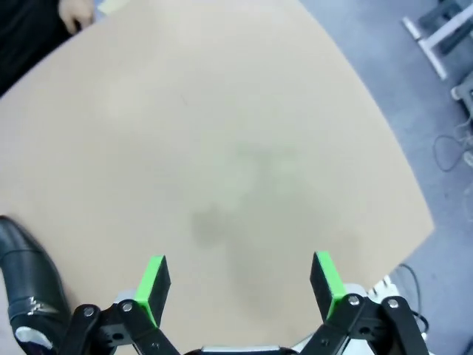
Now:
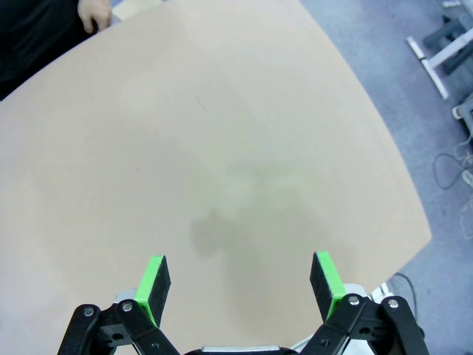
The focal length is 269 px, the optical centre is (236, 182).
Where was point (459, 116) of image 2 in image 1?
[458, 97]
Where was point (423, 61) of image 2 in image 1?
[420, 42]
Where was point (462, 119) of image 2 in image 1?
[461, 100]
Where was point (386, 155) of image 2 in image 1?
[384, 143]
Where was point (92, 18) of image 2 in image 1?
[74, 19]
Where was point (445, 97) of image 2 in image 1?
[443, 77]
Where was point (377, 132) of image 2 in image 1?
[372, 119]
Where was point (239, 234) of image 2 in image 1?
[230, 233]
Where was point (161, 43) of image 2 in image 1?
[141, 39]
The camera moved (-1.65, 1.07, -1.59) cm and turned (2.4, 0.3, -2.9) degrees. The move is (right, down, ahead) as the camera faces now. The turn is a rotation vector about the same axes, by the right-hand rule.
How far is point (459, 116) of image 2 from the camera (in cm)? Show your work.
Same point in image 1: (458, 97)
Lens distortion: too large to triangulate
Depth by eye ≈ 140.0 cm
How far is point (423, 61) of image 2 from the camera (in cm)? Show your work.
Same point in image 1: (420, 42)
Lens distortion: too large to triangulate
Depth by eye ≈ 146.1 cm
